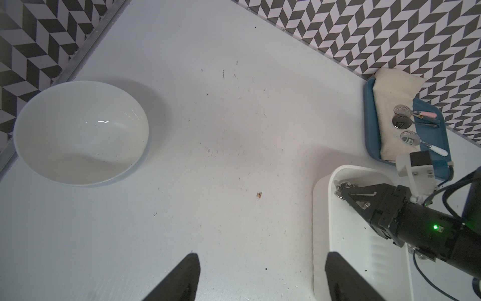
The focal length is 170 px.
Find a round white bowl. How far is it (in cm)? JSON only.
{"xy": [81, 129], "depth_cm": 24.7}
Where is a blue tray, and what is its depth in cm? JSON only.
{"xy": [435, 136], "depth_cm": 50.8}
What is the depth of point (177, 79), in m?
0.319
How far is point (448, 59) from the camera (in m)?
0.422
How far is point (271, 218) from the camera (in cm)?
30.5
